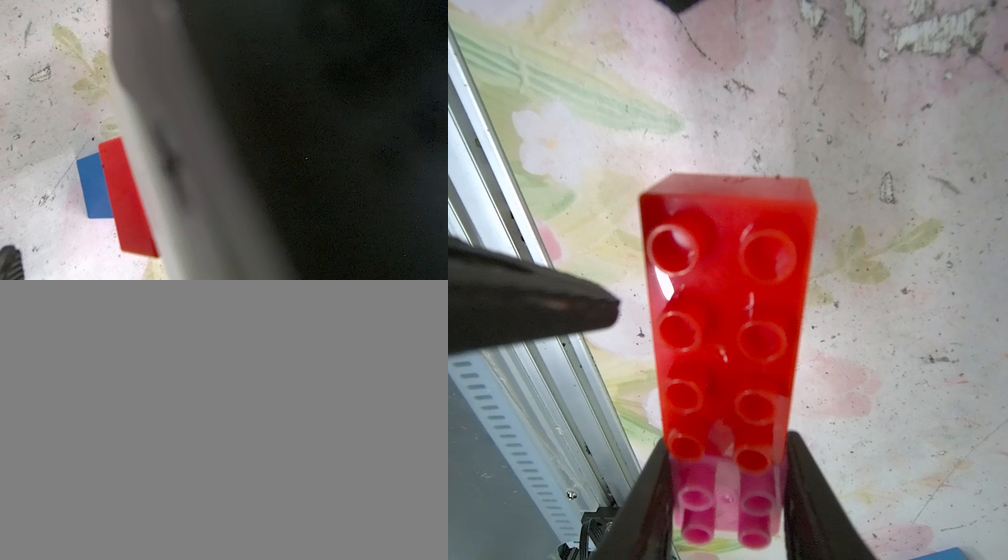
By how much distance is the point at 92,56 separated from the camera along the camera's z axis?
0.219 meters

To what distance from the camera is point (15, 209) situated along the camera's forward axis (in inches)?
6.86

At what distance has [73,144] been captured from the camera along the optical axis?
20.2 centimetres

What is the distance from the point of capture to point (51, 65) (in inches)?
7.80

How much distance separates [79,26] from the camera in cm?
21.6

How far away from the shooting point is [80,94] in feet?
0.688

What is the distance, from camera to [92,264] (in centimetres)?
20.1

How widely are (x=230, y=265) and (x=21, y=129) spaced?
7.19 inches

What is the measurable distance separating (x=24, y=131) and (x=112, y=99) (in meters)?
0.061

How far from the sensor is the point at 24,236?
0.176 meters

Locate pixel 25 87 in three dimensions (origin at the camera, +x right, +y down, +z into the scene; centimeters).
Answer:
(-11.4, -2.6, 18.5)

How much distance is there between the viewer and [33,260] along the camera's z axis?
17.8cm

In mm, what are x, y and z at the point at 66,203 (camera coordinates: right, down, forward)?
(-88, 35, 194)

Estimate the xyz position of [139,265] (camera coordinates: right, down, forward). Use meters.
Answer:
(-0.051, 0.068, 0.221)
